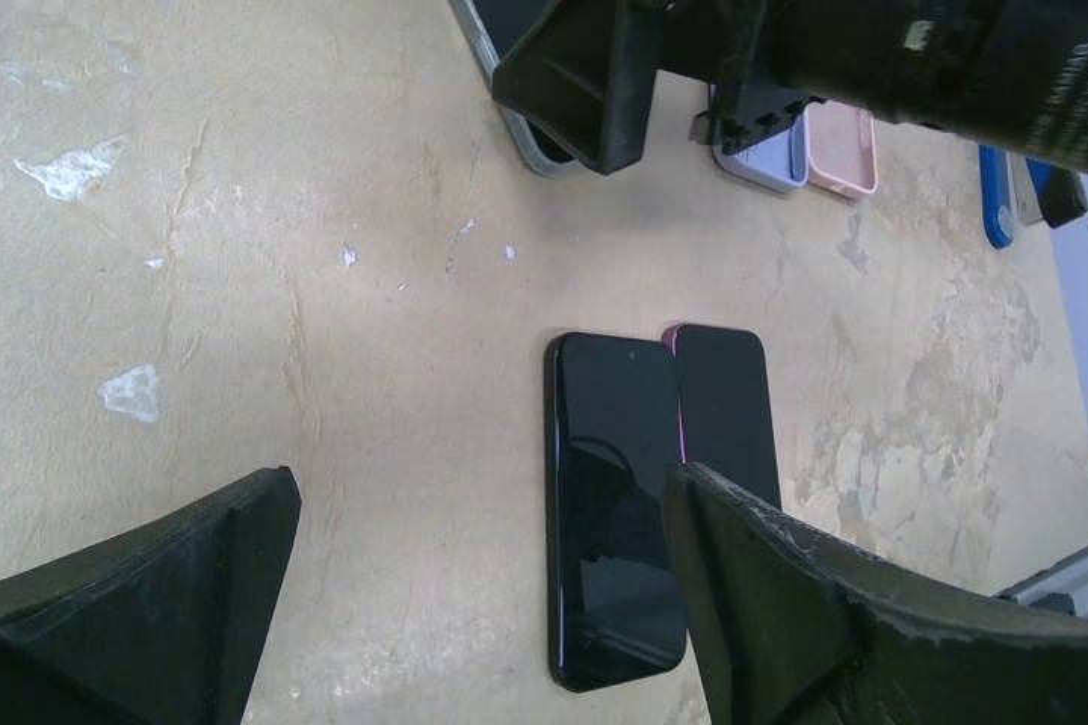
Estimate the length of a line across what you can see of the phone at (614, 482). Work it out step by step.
Actual size ≈ 14.6 cm
Edge pixels: (612, 336), (618, 682)
Apparent size = √((618 − 612)² + (682 − 336)²) = 346 px
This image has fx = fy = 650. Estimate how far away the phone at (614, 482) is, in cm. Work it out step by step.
Depth = focal length × actual size ÷ apparent size = 650 × 14.6 ÷ 346 = 27.4 cm
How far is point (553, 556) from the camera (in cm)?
26.2
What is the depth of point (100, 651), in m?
0.078
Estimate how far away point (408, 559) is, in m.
0.235
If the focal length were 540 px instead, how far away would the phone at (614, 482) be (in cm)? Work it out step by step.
Depth = focal length × actual size ÷ apparent size = 540 × 14.6 ÷ 346 = 22.8 cm
